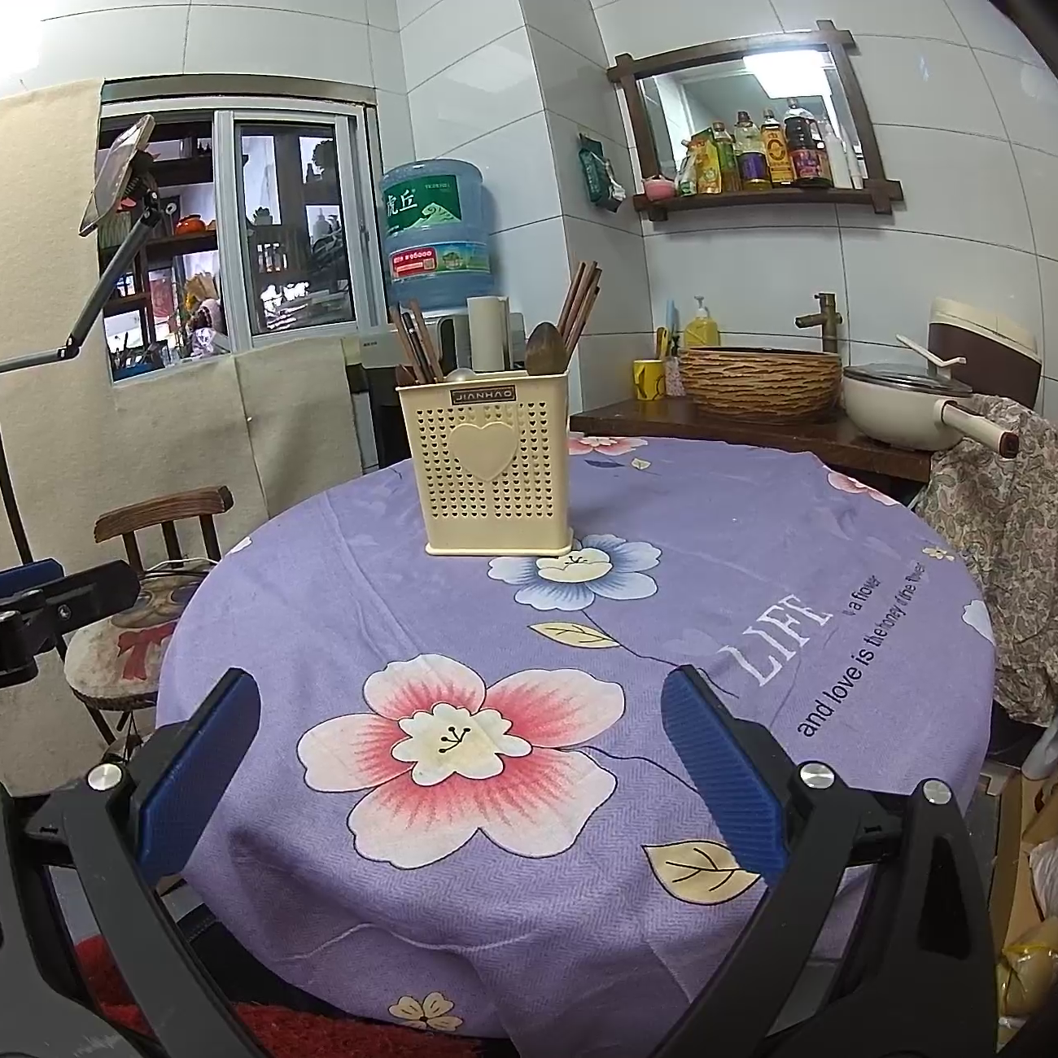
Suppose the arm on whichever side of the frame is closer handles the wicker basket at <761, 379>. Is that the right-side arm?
Yes.
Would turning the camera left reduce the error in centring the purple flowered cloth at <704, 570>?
No.
